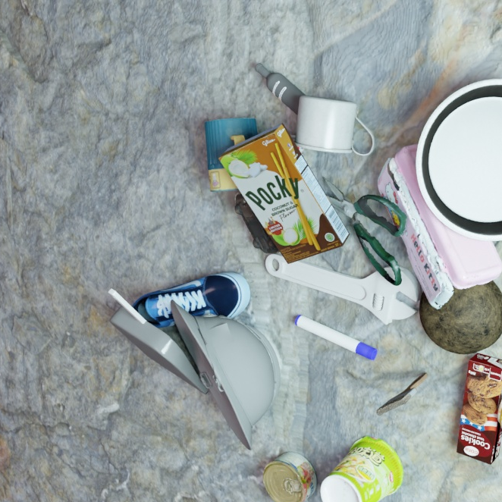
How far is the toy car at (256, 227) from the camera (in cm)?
107.9
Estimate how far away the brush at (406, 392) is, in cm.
94.5
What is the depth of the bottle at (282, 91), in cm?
102.0
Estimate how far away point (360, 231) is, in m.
0.976
